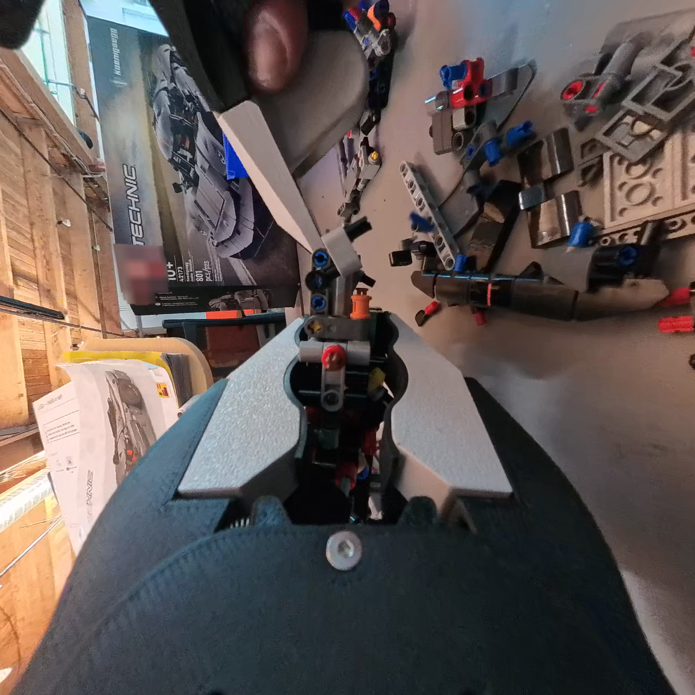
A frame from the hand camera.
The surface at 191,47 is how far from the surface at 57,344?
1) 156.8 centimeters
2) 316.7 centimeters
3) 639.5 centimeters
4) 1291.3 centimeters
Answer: 3) 639.5 centimeters
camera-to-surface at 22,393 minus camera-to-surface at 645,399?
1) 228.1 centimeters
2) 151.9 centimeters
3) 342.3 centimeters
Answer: 3) 342.3 centimeters
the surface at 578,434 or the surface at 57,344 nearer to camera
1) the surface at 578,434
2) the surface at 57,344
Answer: 1) the surface at 578,434
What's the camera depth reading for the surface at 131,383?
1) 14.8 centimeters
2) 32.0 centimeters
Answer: 2) 32.0 centimeters
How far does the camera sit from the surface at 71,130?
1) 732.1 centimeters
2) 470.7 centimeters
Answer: 2) 470.7 centimeters
